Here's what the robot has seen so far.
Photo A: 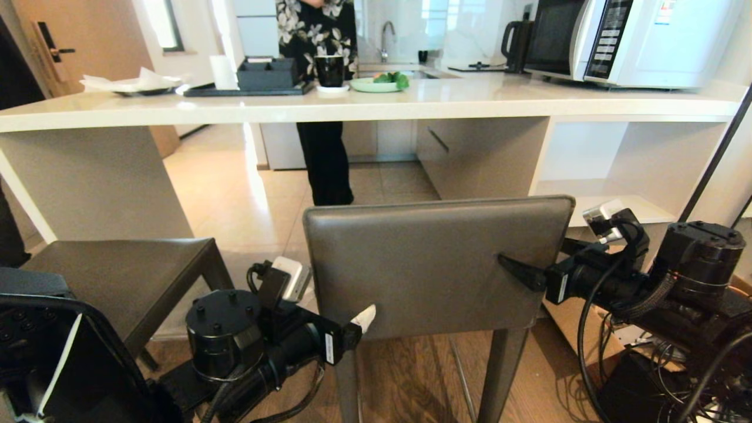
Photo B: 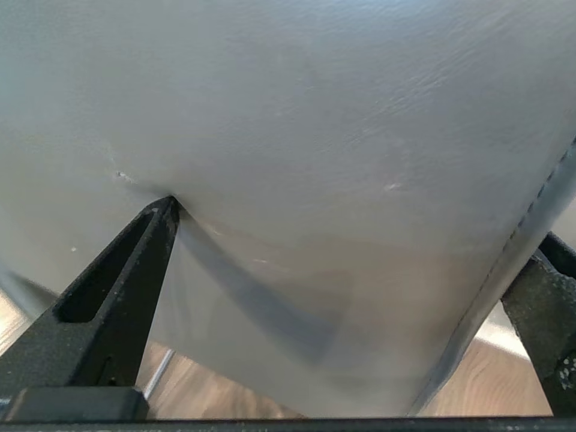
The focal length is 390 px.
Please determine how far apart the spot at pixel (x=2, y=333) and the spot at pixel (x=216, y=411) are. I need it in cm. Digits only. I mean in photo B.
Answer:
49.1
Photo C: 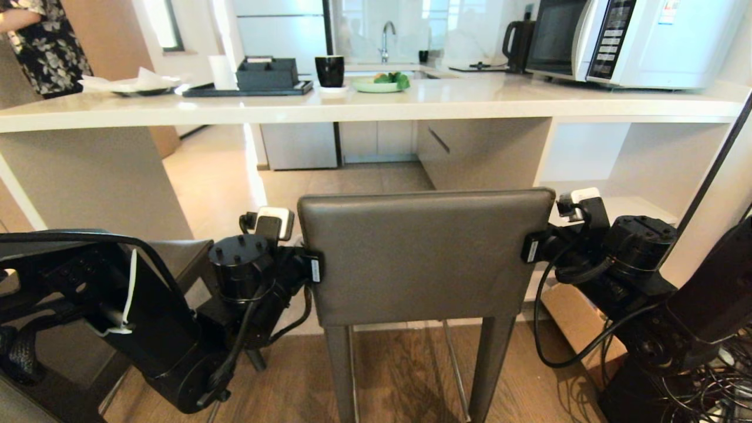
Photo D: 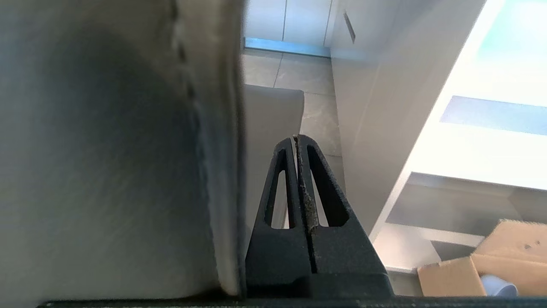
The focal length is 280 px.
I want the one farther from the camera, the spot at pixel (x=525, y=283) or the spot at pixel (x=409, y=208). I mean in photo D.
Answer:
spot at pixel (x=409, y=208)
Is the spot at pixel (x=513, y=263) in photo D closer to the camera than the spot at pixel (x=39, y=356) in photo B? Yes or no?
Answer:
No
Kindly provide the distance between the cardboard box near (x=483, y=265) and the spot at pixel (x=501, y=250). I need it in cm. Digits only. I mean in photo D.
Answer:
5.7
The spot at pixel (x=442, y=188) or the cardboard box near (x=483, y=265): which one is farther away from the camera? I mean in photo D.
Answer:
spot at pixel (x=442, y=188)
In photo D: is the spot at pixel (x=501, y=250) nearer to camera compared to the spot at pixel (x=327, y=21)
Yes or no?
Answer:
Yes
